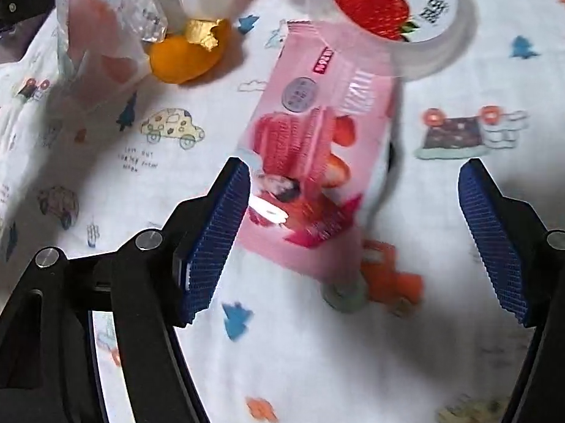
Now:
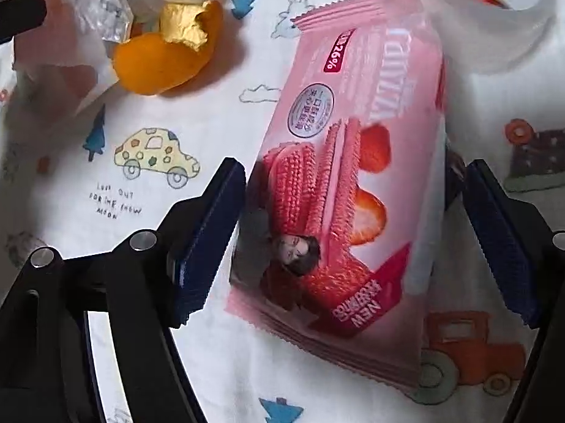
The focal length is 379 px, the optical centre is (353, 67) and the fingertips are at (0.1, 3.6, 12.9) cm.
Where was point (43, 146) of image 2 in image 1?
[82, 121]
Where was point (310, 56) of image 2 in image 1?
[290, 62]
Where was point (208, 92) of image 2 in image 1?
[215, 84]
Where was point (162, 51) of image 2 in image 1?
[185, 50]
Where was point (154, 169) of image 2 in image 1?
[171, 136]
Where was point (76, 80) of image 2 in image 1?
[117, 70]
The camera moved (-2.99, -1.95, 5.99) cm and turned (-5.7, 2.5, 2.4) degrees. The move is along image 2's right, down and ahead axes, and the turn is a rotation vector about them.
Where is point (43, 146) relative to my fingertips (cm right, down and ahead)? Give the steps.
Match in image 1: (82, 121)
Lens distortion: too large to triangulate
Depth by eye ≈ 16.6 cm
Right of the camera ≈ -18.5 cm
Down from the camera ≈ 4.8 cm
Offset = (right, down, depth) - fingertips = (-18.5, 4.8, 16.6) - (0.1, 3.6, 12.9) = (-18.6, 1.2, 3.7) cm
Would the fingertips close on that exact spot? no
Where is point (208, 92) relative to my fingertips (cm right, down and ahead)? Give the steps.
Match in image 1: (215, 84)
Lens distortion: small
Without the rotation = (215, 84) rotated by (5.7, -2.5, -2.4) degrees = (196, 52)
Shift in y = 52 - 92 = -40 px
Pixels from centre = 52 - 67 = -15 px
Depth = (focal length * move down - pixels from centre * move ahead) / shift = (379 * (-1.95) - (-15) * 5.99) / (-40) = (-739.05 - (-89.85)) / (-40) = -649.2 / (-40) = 16.2 cm
Right of the camera ≈ -6.5 cm
Down from the camera ≈ 1.1 cm
Offset = (right, down, depth) - fingertips = (-6.5, 1.1, 16.2) - (0.1, 3.6, 12.9) = (-6.6, -2.5, 3.3) cm
Would the fingertips close on that exact spot? no
